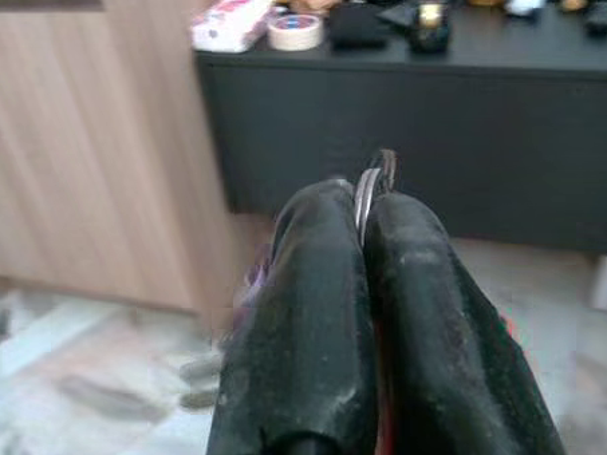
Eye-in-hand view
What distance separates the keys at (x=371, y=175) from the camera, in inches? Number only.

3.9

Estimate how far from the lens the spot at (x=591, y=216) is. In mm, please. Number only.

907

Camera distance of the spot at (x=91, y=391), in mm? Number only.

1096

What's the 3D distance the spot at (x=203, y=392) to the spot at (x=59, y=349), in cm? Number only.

35.1

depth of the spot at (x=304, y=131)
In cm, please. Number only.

95.6

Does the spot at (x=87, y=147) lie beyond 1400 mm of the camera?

No.

